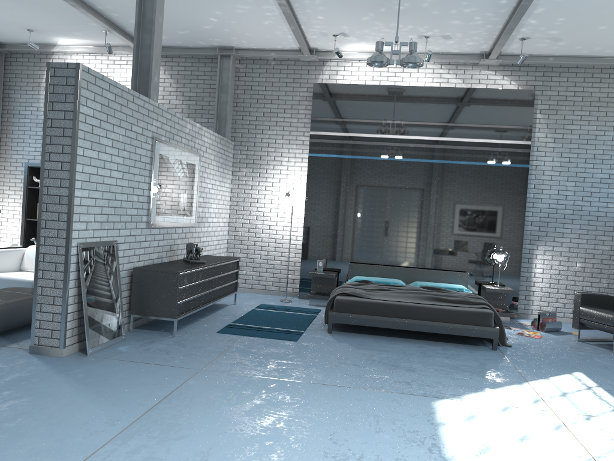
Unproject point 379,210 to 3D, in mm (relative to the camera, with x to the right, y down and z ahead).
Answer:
(1154, -309, 8424)

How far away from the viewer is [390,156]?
8.39 m

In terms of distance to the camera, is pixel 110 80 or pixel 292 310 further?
pixel 292 310

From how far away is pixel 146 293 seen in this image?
5.56 meters

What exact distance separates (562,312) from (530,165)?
2303 mm

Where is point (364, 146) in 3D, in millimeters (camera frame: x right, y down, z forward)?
(919, -1329, 8449)

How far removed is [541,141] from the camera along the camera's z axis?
8.18 metres

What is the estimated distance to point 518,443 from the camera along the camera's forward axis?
3.38 meters

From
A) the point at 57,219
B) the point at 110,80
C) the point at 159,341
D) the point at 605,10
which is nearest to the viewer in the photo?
the point at 57,219

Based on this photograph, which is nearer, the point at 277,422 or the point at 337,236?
the point at 277,422

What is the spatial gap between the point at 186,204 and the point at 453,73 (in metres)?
4.63

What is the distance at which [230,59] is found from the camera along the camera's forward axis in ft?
28.2

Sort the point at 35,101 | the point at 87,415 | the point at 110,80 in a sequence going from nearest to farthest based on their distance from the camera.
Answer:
the point at 87,415 → the point at 110,80 → the point at 35,101

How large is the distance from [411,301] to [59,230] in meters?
3.89

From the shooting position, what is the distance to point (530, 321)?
806 centimetres

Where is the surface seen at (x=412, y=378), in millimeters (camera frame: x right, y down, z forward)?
(919, 1291, 4643)

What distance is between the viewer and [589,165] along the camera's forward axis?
8083mm

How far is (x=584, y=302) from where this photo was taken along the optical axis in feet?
22.3

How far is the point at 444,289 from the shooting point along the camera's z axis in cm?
717

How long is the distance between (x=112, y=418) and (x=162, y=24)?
444 centimetres

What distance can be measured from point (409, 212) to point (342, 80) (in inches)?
94.5

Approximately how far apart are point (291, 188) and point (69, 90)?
4.66 meters

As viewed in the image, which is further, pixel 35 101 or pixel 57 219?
pixel 35 101
